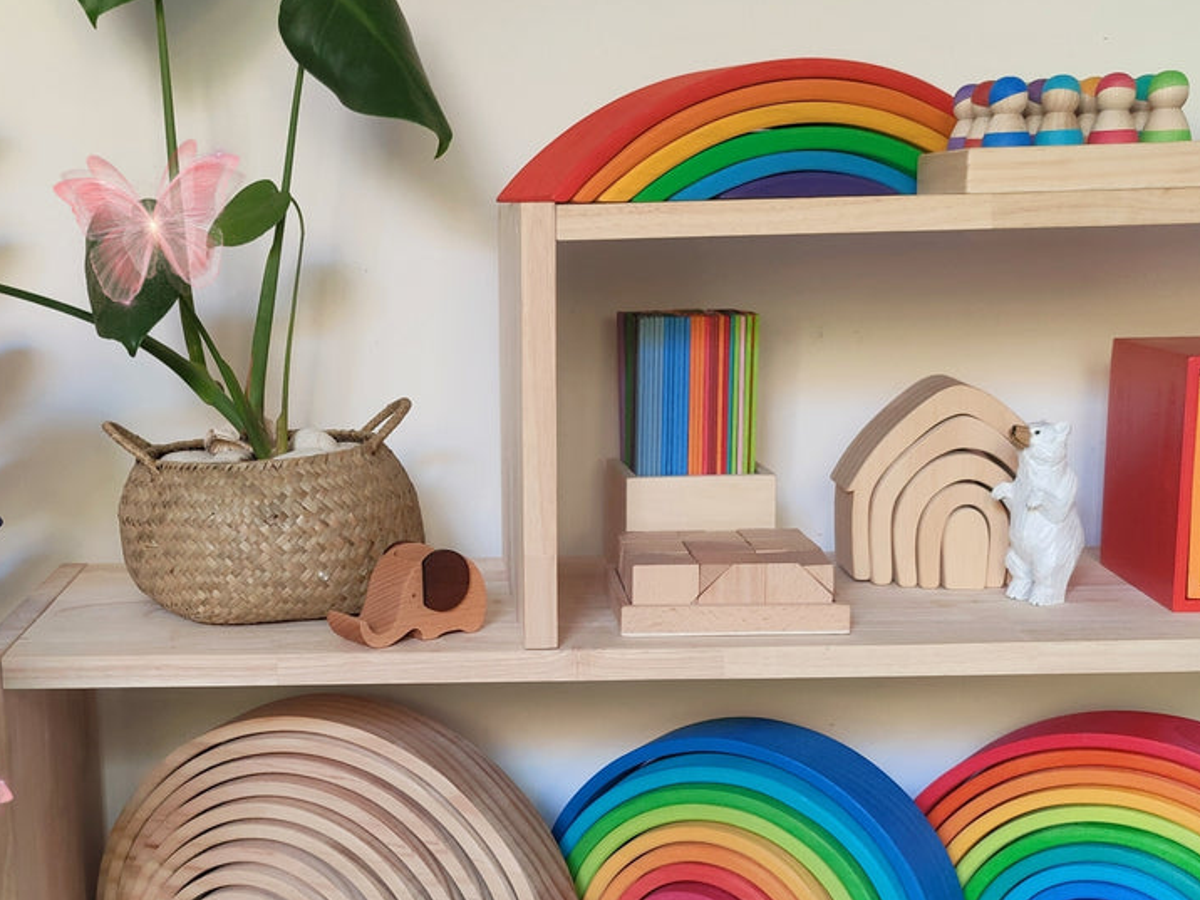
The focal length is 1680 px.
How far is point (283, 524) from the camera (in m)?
1.198
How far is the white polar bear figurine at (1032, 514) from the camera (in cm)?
122.6
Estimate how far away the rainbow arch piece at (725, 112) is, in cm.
113.2
